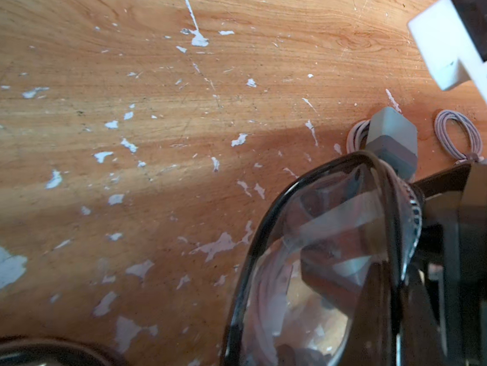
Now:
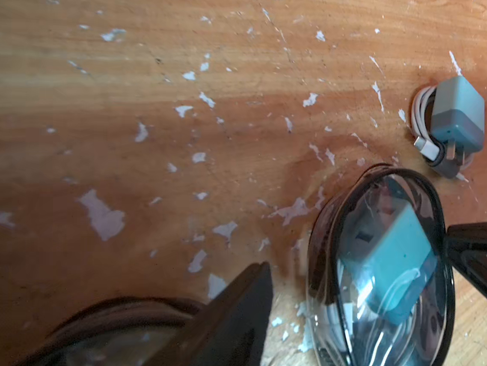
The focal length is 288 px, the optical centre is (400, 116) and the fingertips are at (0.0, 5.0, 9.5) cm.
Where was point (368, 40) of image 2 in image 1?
[301, 83]
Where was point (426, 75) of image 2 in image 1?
[363, 111]
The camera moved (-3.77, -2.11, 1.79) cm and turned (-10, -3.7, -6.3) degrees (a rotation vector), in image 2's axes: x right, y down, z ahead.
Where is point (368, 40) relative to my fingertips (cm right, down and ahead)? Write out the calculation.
Match in image 1: (301, 83)
Lens distortion: small
Without the rotation = (301, 83) rotated by (10, 3.7, 6.3) degrees = (325, 22)
Parallax in x = 325 - 368 = -43 px
Pixels from centre = 325 - 400 = -75 px
Depth = (focal length · move right - pixels from centre · move ahead) / parallax = (288 · (-3.77) - (-75) · 1.79) / (-43) = (-1085.76 - (-134.25)) / (-43) = -951.51 / (-43) = 22.1 cm
Right of the camera ≈ -2.5 cm
Down from the camera ≈ -5.5 cm
From the fingertips = (right, down, depth) - fingertips = (-2.5, -5.5, 22.1) - (0.0, 5.0, 9.5) = (-2.5, -10.5, 12.6) cm
Between the fingers? no
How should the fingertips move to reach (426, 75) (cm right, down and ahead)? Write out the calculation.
Match in image 1: (363, 111)
Lens distortion: small
Without the rotation = (363, 111) rotated by (10, 3.7, 6.3) degrees = (385, 57)
Parallax in x = 385 - 426 = -41 px
Pixels from centre = 385 - 400 = -15 px
Depth = (focal length · move right - pixels from centre · move ahead) / parallax = (288 · (-3.77) - (-15) · 1.79) / (-41) = (-1085.76 - (-26.85)) / (-41) = -1058.91 / (-41) = 25.8 cm
Right of the camera ≈ 2.4 cm
Down from the camera ≈ -3.4 cm
From the fingertips = (right, down, depth) - fingertips = (2.4, -3.4, 25.8) - (0.0, 5.0, 9.5) = (2.4, -8.4, 16.3) cm
Between the fingers? no
